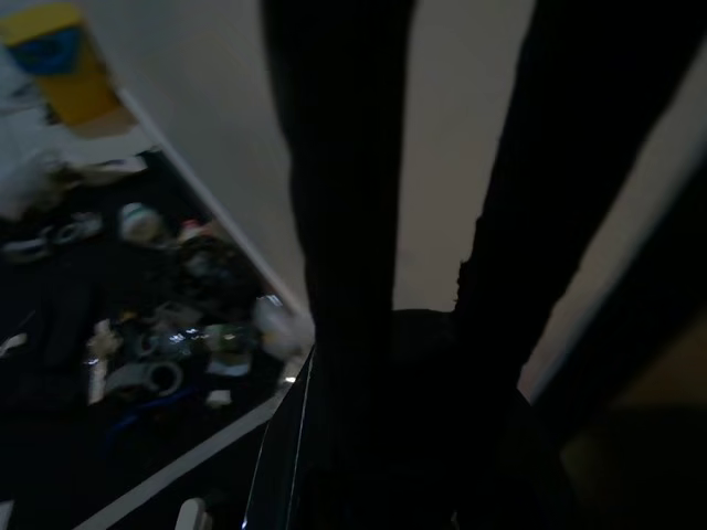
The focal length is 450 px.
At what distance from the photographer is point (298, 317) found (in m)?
0.47

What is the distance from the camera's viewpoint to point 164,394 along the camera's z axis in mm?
450

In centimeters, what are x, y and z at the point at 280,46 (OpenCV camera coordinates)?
(-1.0, -2.9, 6.3)

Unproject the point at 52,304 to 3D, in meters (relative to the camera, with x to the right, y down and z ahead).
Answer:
(-0.351, 0.053, 0.527)

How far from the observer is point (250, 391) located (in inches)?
17.87

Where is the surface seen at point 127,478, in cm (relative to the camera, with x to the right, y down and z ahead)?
(-20.5, 20.0, 41.1)

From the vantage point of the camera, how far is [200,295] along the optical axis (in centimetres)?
50.7

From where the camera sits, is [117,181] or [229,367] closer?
[229,367]

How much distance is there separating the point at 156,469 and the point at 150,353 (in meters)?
0.11

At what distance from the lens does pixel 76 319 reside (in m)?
0.50

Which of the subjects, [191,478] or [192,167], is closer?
[191,478]

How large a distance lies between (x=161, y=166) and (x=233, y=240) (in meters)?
0.25

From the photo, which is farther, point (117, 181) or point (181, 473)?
point (117, 181)

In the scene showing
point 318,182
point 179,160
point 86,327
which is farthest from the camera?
point 179,160

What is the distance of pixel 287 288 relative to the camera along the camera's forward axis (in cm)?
47.9

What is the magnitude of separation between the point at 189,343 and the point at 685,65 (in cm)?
46.9

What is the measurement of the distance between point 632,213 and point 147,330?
1.561 feet

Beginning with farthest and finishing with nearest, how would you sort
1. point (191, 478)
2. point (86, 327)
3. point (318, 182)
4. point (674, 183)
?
point (86, 327) → point (191, 478) → point (674, 183) → point (318, 182)

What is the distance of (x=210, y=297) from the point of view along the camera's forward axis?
1.659 ft

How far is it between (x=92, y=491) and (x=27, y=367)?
0.16 metres

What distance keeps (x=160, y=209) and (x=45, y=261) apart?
153 mm

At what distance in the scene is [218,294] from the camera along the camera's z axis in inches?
19.99

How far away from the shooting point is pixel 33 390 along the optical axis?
1.491ft
